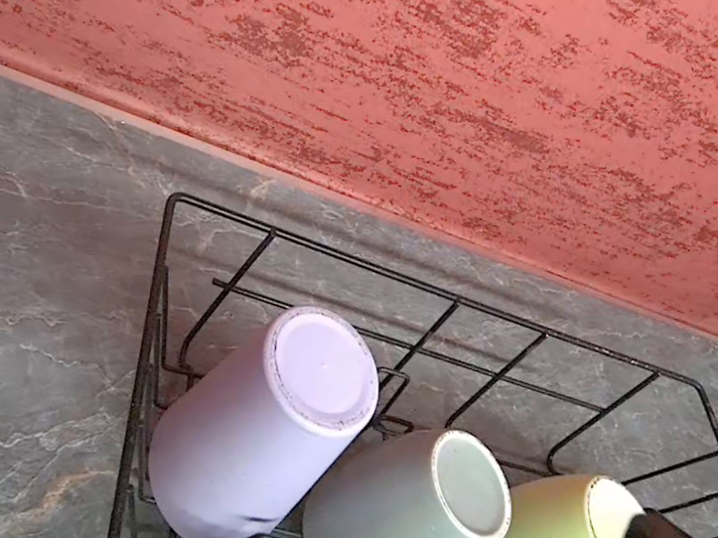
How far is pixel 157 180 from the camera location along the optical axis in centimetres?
50.9

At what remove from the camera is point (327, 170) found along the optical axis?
628mm

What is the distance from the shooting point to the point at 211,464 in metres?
0.34

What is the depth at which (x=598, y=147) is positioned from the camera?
2.078 ft

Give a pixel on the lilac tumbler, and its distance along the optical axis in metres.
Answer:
(259, 428), 0.312 metres

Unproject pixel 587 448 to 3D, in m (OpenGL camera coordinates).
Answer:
(0.200, -0.145, -0.653)

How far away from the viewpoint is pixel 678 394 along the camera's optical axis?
2.577ft

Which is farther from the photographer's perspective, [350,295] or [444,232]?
[444,232]

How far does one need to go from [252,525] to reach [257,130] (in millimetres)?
326

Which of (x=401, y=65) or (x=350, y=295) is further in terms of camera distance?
(x=350, y=295)

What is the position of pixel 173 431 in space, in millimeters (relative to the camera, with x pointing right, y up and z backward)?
(-98, -77, -354)

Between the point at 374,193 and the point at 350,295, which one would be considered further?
the point at 374,193

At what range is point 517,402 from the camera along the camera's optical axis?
2.070ft

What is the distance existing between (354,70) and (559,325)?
1.127ft

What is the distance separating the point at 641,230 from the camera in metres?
0.74

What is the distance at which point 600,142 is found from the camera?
2.057ft

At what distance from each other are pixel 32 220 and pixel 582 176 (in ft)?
1.62

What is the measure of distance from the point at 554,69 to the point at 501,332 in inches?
9.31
